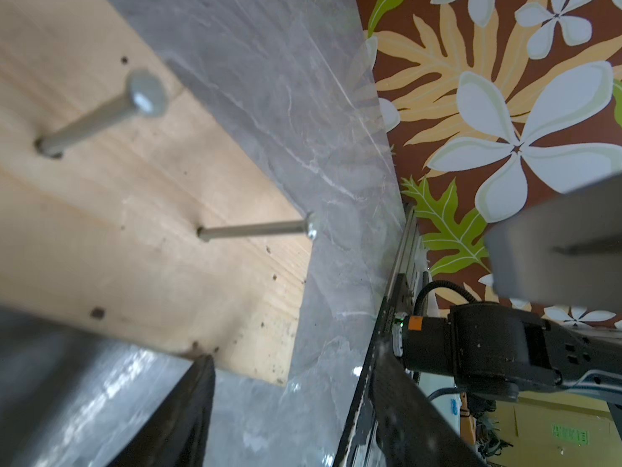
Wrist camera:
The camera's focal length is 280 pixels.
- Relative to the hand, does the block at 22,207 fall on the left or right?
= left
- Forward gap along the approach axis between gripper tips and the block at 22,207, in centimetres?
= 0.8
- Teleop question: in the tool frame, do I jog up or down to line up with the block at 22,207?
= up
